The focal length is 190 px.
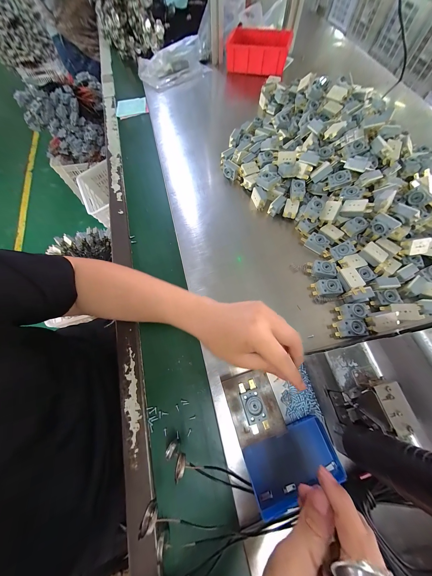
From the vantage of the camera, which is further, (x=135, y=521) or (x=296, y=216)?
(x=296, y=216)

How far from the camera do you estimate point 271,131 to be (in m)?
0.500

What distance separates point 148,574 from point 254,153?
719 millimetres

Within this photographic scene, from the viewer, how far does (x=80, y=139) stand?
42.04 inches

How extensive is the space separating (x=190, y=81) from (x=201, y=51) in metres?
0.165

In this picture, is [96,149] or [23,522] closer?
[23,522]

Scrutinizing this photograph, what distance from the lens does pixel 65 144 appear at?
110.6 centimetres

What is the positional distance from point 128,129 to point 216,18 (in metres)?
0.431

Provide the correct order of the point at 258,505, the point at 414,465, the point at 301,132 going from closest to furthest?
the point at 414,465, the point at 258,505, the point at 301,132

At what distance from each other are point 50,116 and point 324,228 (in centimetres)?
141.1

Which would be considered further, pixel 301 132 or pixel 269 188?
pixel 301 132

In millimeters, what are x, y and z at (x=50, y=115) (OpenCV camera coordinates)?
(-830, -863, 974)

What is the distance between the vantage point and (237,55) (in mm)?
637

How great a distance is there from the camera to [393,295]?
329mm

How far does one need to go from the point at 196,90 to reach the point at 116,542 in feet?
3.946

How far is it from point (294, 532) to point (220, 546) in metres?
0.143

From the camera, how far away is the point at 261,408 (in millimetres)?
247

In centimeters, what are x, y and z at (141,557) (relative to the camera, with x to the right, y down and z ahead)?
(-9.1, 32.6, 23.5)

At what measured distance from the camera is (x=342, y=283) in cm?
34.1

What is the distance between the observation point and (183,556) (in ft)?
0.746

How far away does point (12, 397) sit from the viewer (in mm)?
223

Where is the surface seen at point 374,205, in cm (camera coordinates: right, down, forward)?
(28.8, -15.0, 35.3)

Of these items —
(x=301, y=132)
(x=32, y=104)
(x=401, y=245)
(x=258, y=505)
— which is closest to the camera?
(x=258, y=505)
